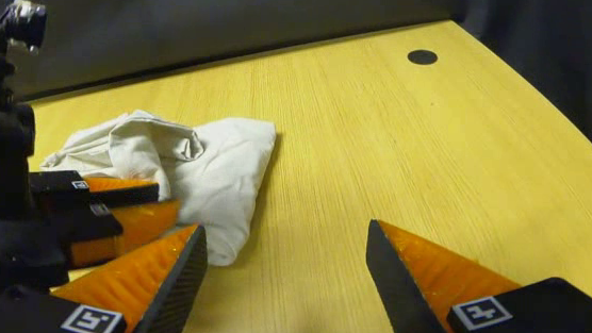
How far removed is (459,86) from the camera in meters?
0.503

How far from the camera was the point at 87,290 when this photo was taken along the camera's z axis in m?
0.100

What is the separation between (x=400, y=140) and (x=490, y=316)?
384 millimetres

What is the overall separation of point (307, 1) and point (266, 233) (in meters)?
0.459

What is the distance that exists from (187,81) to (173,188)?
334mm

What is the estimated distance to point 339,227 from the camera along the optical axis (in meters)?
0.366

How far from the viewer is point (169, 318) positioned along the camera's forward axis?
10.8 centimetres

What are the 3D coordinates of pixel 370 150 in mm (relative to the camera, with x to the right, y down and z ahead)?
(96, -21, 440)

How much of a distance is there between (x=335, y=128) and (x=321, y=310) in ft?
0.935

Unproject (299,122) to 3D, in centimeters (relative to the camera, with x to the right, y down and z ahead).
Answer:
(0.6, -7.2, 50.0)

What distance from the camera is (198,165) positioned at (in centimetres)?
40.9

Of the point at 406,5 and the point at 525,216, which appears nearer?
the point at 525,216

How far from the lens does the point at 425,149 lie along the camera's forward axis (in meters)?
0.425

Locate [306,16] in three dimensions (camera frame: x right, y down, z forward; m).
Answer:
(0.021, -0.313, 0.577)

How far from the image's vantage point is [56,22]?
19.46 inches

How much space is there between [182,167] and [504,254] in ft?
1.262

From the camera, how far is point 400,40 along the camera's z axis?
2.052 ft

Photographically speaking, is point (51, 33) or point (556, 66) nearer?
point (51, 33)

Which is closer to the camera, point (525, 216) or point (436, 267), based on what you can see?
point (436, 267)

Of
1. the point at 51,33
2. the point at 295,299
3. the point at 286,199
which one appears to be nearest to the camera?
the point at 295,299

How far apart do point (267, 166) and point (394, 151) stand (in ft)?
0.542

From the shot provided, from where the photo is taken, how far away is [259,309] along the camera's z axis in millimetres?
312

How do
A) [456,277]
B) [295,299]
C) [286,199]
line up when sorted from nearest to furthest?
[456,277], [295,299], [286,199]
